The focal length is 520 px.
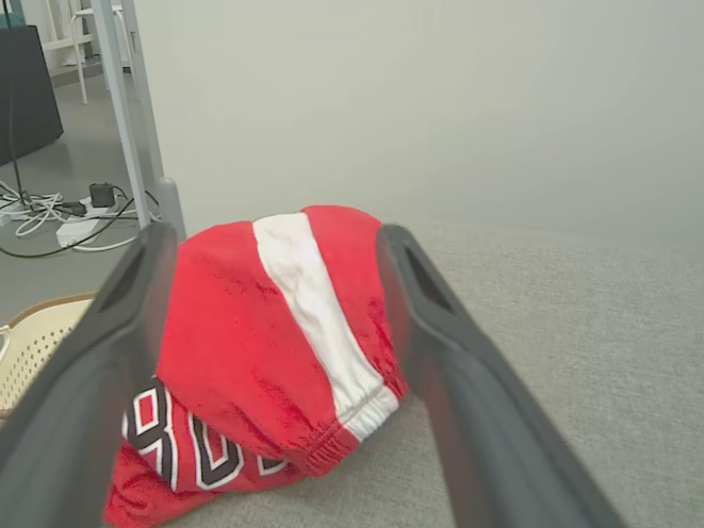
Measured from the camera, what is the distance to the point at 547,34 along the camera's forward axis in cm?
62.5

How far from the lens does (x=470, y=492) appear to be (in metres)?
0.068

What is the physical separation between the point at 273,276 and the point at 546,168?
0.557 metres

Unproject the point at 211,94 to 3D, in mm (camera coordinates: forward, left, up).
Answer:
(816, 230, 279)

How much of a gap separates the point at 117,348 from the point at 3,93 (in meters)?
2.071

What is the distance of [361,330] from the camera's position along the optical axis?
0.720ft

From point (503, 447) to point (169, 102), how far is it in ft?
2.964

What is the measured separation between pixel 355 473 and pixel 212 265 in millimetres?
126

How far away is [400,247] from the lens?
0.327 feet

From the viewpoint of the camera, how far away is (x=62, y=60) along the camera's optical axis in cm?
306.8

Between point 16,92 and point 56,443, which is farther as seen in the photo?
point 16,92

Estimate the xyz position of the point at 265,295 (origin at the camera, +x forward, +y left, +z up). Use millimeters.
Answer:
(256, 42, -16)

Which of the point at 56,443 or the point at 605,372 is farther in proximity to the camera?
the point at 605,372

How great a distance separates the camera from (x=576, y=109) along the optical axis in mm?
659

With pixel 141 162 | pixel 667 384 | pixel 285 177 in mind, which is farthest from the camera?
pixel 141 162

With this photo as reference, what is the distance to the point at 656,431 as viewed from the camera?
269 millimetres

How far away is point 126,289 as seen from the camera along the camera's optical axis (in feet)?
0.279

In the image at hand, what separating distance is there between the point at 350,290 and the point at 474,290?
0.174 metres

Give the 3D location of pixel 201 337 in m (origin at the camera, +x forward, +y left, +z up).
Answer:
(0.255, 0.074, -0.037)

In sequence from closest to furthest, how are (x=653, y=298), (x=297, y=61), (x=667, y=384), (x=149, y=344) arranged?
(x=149, y=344) < (x=667, y=384) < (x=653, y=298) < (x=297, y=61)

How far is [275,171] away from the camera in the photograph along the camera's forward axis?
0.851 m

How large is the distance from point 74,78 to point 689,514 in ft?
11.611

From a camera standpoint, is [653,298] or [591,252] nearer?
[653,298]
